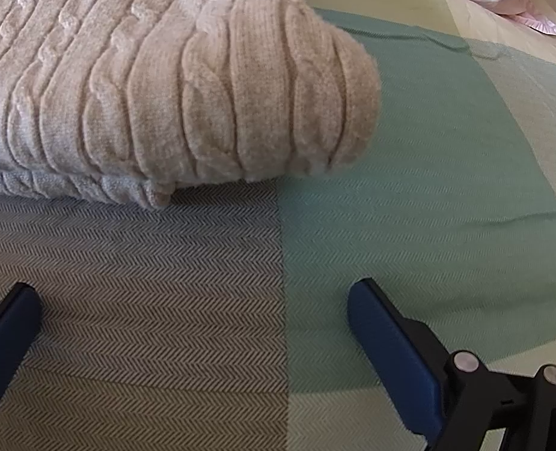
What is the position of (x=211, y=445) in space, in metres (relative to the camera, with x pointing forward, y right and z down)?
(0.093, -0.015, 0.065)

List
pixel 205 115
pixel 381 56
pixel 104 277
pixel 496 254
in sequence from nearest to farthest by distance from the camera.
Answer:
pixel 205 115, pixel 104 277, pixel 496 254, pixel 381 56

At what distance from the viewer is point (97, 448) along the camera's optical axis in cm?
8.4

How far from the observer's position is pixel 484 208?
150 mm

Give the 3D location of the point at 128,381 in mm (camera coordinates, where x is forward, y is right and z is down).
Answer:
(95, -41, 47)

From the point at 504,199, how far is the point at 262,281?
0.12 meters

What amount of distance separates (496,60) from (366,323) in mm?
229

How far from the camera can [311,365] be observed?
0.357ft

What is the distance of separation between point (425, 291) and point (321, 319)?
42mm

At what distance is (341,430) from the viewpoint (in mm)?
101

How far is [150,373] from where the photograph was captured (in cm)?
9.8

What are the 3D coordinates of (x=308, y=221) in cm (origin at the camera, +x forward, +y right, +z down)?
(13.0, 1.1, -0.1)

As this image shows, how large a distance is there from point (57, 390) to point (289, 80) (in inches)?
4.33

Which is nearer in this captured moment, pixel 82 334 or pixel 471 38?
pixel 82 334

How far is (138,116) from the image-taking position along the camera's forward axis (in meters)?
0.08

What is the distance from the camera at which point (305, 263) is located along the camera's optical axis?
0.12 m

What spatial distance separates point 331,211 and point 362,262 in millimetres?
21

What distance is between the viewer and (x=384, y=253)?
0.428 ft

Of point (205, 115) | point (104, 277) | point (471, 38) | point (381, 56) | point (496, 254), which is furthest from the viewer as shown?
point (471, 38)

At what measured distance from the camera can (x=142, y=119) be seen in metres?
0.08

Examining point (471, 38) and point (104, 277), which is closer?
point (104, 277)

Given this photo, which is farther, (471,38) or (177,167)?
(471,38)

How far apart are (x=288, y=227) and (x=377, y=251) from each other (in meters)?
0.03
